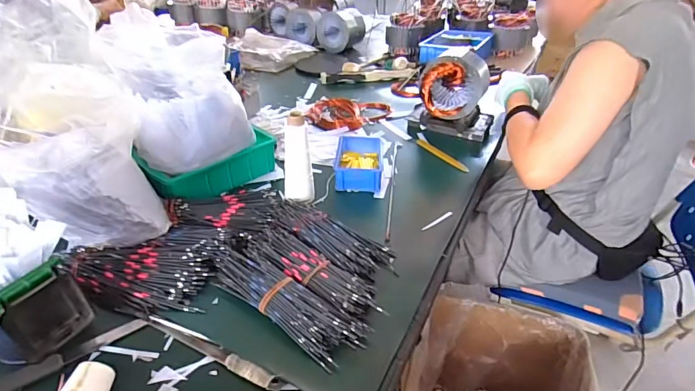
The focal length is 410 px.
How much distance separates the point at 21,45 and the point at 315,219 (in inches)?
24.01

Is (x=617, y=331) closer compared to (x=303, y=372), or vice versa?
(x=303, y=372)

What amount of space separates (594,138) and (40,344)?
3.037 feet

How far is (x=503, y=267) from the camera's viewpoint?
1.018 m

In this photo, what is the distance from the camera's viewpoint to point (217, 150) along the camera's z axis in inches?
29.63

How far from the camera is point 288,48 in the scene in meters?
1.535

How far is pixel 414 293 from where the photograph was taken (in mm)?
598

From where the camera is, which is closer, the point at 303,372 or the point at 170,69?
the point at 303,372

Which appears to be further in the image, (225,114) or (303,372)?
(225,114)

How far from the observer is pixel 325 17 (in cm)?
167.6

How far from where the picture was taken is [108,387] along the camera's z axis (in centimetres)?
46.4

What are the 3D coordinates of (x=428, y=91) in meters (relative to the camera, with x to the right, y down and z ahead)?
(0.197, -0.252, 0.995)

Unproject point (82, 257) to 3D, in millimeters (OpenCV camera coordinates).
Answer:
(-396, 93, 615)

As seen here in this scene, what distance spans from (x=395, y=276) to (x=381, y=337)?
0.375 ft

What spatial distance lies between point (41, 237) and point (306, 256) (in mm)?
330

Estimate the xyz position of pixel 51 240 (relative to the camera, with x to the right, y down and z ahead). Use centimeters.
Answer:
(-34.9, 5.2, 48.4)

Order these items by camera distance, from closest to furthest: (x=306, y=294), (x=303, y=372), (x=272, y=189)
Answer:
(x=303, y=372) → (x=306, y=294) → (x=272, y=189)

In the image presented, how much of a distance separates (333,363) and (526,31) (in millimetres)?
1624

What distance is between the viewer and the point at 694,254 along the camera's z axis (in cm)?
108.5

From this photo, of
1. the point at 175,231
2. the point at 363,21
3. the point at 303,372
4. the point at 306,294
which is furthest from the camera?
the point at 363,21

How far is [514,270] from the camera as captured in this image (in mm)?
1001

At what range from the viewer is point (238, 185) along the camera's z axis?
0.840 metres

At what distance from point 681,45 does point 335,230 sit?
2.397 feet
